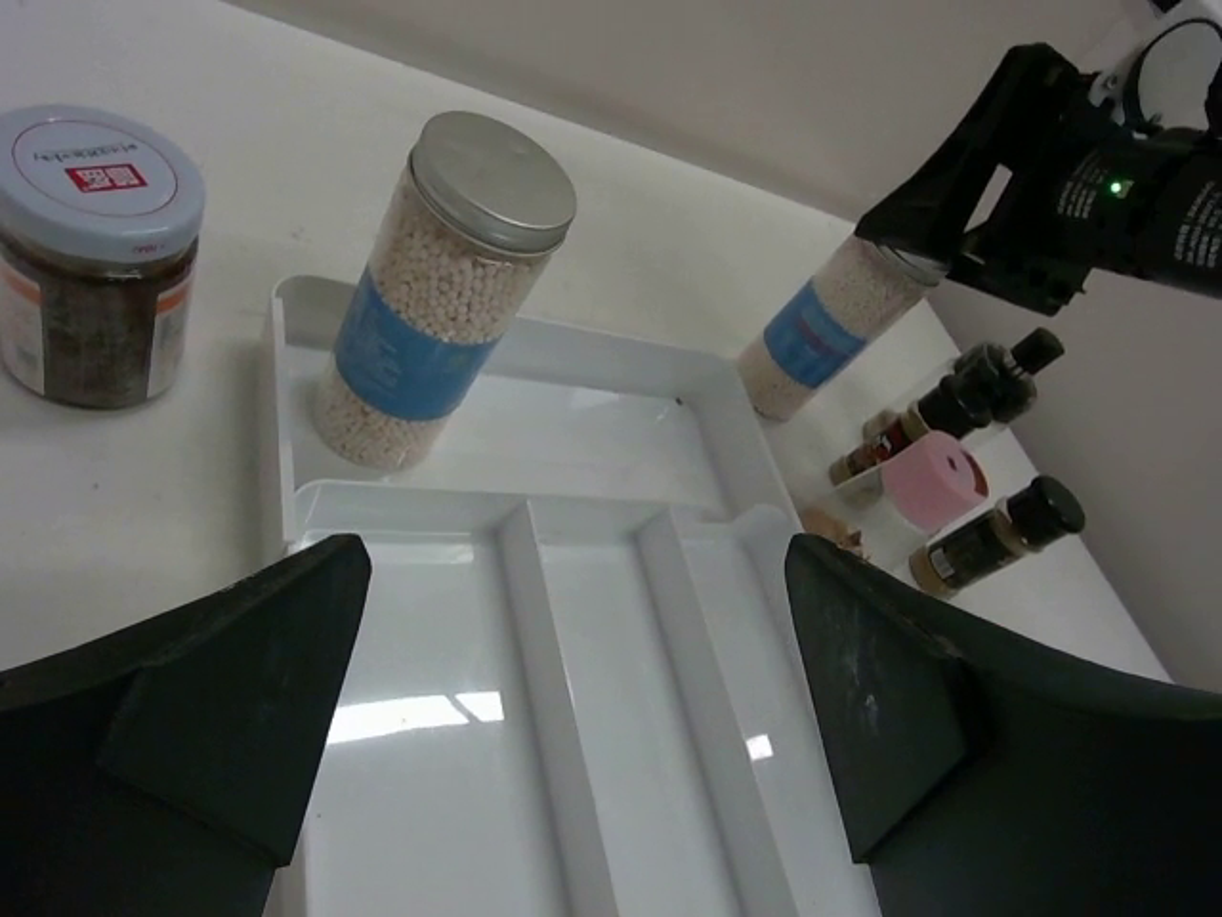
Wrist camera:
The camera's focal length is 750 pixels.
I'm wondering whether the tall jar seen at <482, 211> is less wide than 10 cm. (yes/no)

yes

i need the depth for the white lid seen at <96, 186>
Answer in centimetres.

approx. 23.4 cm

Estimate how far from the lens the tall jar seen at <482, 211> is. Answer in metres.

approx. 0.235 m

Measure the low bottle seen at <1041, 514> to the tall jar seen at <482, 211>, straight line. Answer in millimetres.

approx. 387 mm

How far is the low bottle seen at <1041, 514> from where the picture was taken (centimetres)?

approx. 44.7 cm

